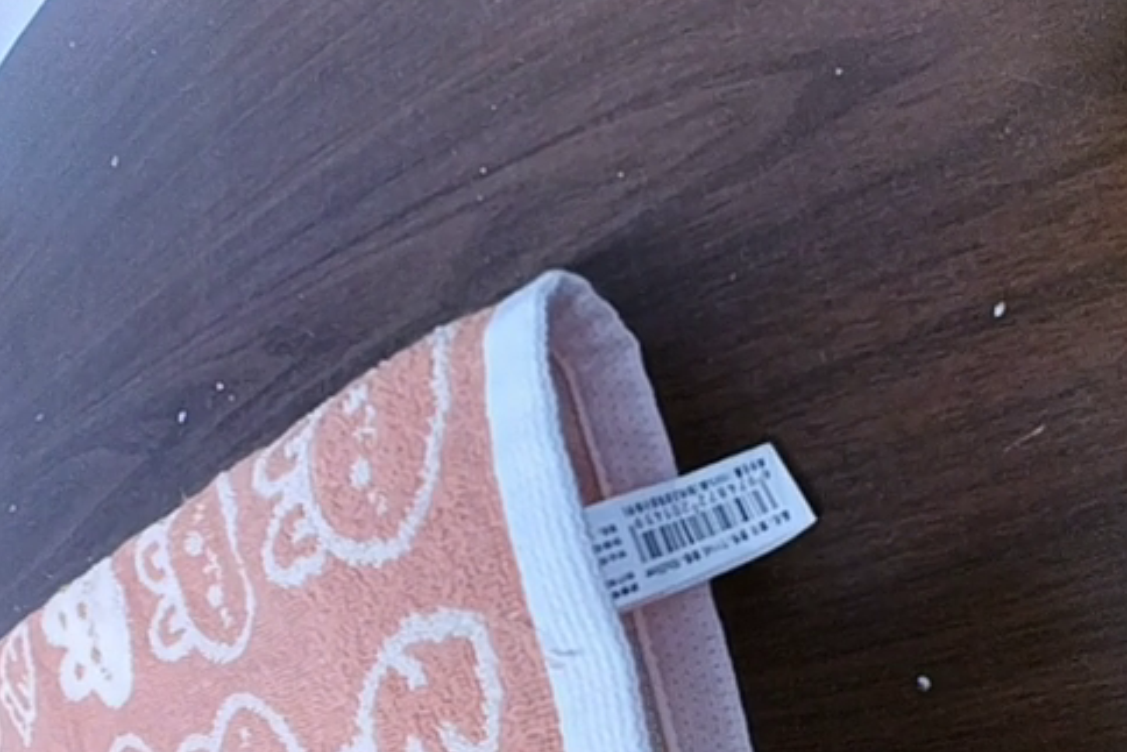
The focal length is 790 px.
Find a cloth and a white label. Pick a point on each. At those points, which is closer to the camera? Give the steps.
Cloth: pixel (331, 736), depth ~ 14.6 cm
White label: pixel (662, 538), depth ~ 11.9 cm
Comparison: 11.9 < 14.6
Answer: white label
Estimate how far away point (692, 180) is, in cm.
14.2
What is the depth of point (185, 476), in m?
0.207
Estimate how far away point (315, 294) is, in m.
0.187
